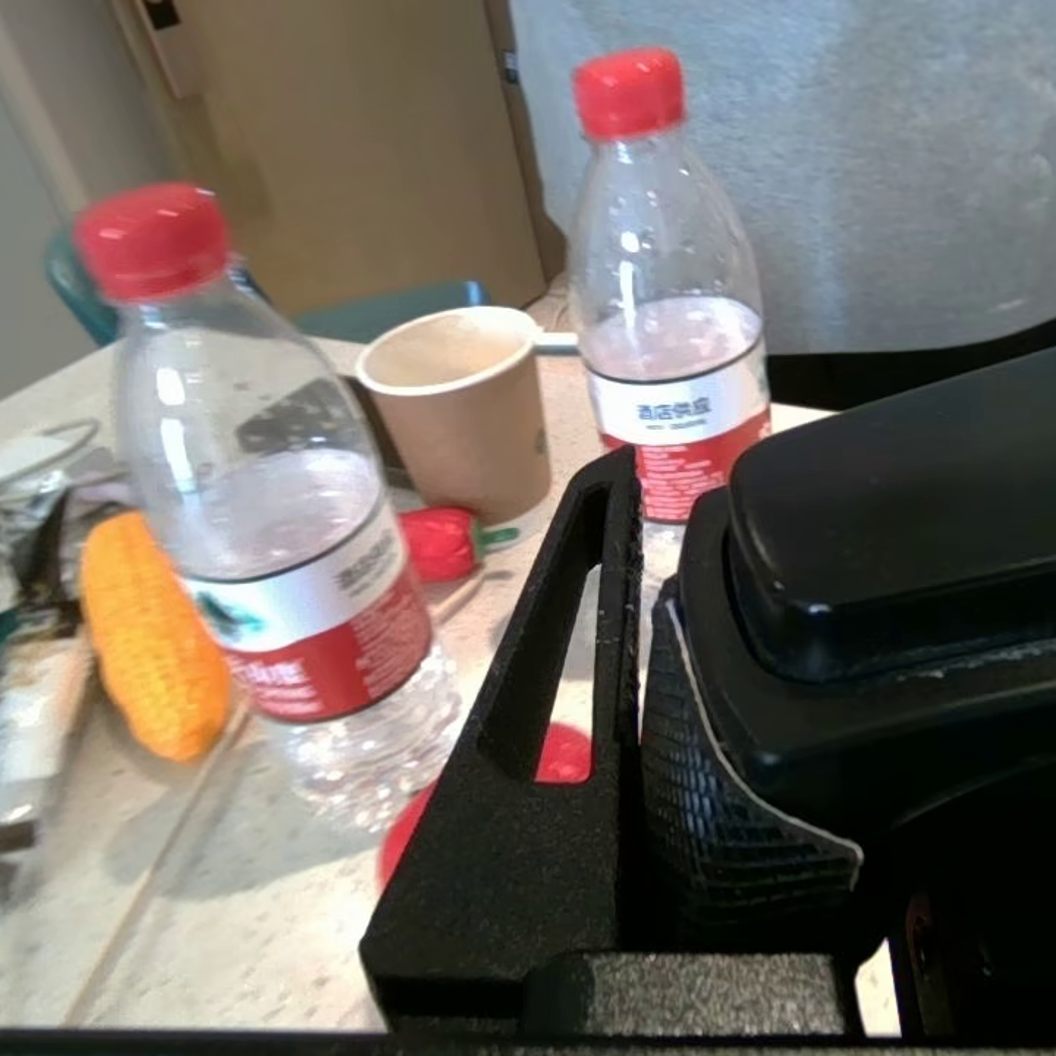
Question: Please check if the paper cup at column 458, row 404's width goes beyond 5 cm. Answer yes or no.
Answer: Yes

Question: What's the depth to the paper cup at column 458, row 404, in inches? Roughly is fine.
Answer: 16 in

